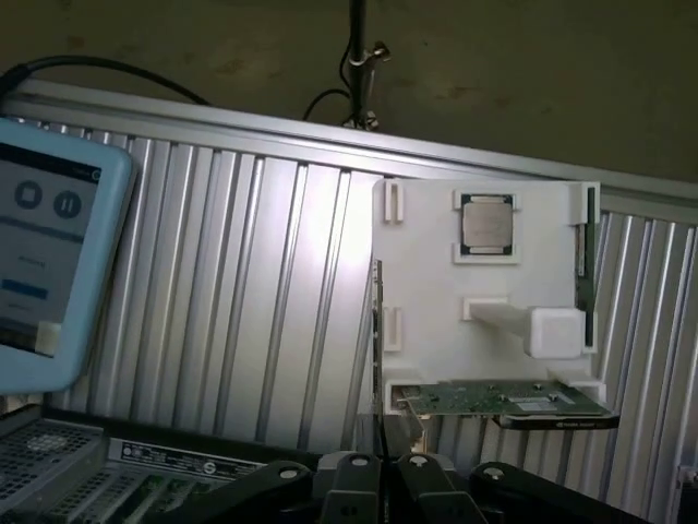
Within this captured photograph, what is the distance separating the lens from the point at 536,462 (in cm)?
39.1

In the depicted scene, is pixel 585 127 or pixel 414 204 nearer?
pixel 414 204

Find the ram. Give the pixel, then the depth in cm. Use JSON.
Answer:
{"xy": [589, 251], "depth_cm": 36.4}

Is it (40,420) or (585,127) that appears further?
(585,127)

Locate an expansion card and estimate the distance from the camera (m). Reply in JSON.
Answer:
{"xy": [513, 403], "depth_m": 0.329}

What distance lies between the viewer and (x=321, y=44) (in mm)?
1252

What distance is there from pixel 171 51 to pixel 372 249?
46.85 inches

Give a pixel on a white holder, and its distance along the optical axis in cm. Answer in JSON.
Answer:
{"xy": [480, 317], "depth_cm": 34.6}

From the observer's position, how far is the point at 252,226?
1.287ft

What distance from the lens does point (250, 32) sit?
1254 mm

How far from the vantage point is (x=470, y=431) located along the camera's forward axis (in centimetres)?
39.1

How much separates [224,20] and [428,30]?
0.603m

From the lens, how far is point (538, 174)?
0.390 metres

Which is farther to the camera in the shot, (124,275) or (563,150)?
(563,150)

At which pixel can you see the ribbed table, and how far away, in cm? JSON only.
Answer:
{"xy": [252, 284], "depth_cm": 39.1}

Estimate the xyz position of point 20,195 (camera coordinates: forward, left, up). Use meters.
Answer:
(0.360, 0.279, 0.060)

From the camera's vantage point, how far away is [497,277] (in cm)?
37.9

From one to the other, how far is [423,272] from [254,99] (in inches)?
41.19

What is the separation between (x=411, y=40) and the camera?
125.8cm

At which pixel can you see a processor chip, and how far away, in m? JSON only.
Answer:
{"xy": [488, 224], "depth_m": 0.369}

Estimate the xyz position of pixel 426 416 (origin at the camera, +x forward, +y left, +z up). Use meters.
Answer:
(0.309, -0.057, -0.108)

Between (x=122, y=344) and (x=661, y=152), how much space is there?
1.480 m
